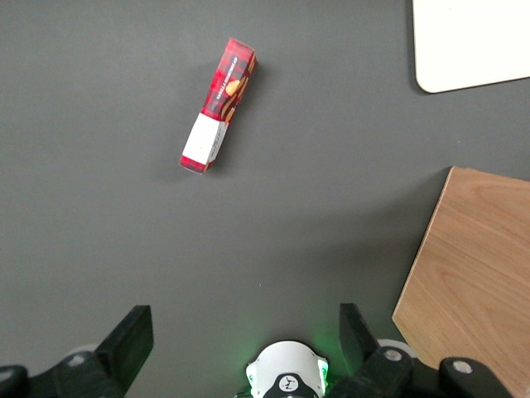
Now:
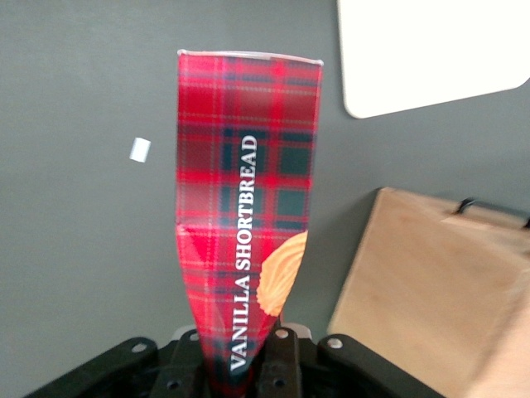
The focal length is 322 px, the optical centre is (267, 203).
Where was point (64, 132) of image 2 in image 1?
[168, 95]
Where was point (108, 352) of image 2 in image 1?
on the gripper
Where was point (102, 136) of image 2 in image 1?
[197, 100]
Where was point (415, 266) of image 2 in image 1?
[489, 230]
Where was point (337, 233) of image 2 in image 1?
[403, 211]
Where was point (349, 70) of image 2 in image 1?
[421, 46]
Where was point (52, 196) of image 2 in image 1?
[151, 150]
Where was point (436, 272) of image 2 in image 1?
[513, 229]
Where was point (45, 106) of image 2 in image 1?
[157, 73]
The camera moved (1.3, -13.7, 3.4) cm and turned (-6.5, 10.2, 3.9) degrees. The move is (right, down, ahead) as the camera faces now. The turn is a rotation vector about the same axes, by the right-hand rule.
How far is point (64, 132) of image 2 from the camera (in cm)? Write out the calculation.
Same point in image 1: (168, 95)
Lens distortion: small
Corrected for the turn = (168, 95) rotated by (6.5, -10.2, -3.9) degrees = (84, 52)
Shift in y = 52 - 132 = -80 px
Pixels from centre = 52 - 203 = -151 px
Depth = (focal length * move down - pixels from centre * move ahead) / shift = (322 * (-13.7) - (-151) * 3.4) / (-80) = (-4411.4 - (-513.4)) / (-80) = -3898 / (-80) = 48.7 cm
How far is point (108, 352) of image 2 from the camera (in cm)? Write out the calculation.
Same point in image 1: it moves with the camera, so can't triangulate
Estimated depth ≈ 10.7 cm
